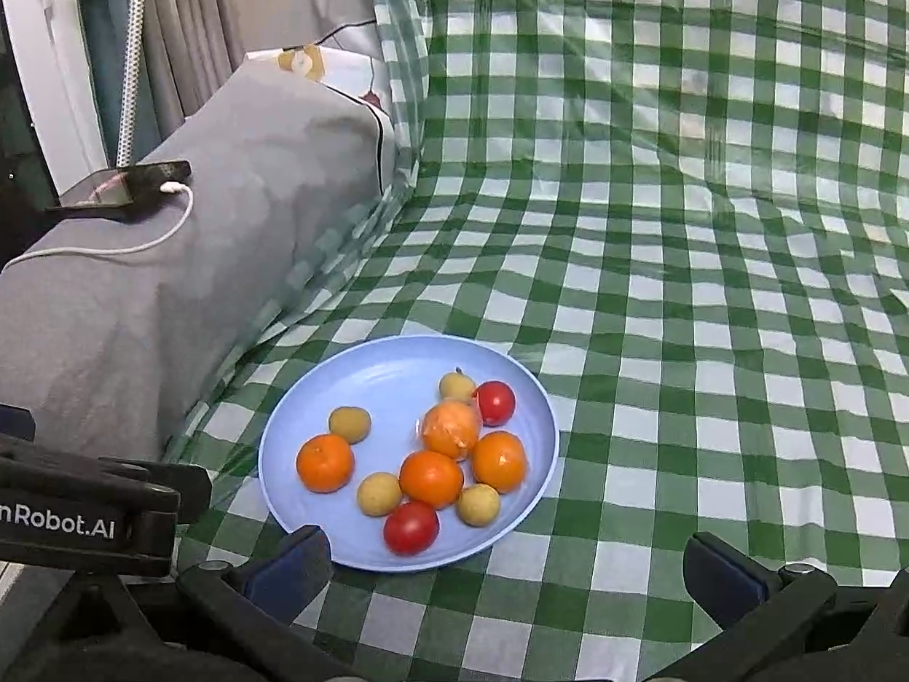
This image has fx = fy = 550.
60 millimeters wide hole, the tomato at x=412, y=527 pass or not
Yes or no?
Yes
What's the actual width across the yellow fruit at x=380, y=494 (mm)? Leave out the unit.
28
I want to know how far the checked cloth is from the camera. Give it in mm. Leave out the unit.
584
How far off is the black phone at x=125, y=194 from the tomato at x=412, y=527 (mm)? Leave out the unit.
339
